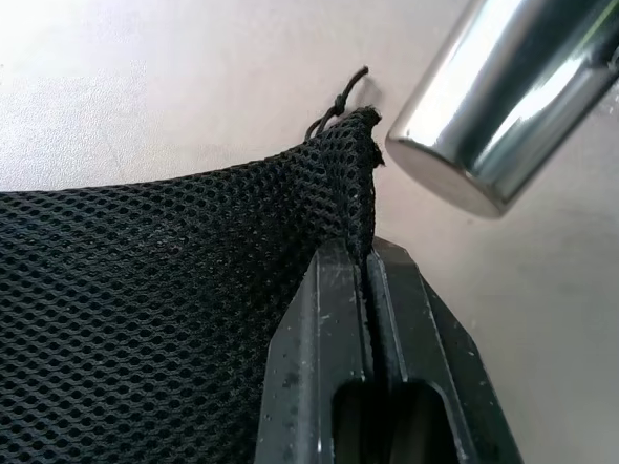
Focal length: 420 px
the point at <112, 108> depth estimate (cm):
16.0
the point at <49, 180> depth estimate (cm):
13.6
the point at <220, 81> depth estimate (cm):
17.7
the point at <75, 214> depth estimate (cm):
12.7
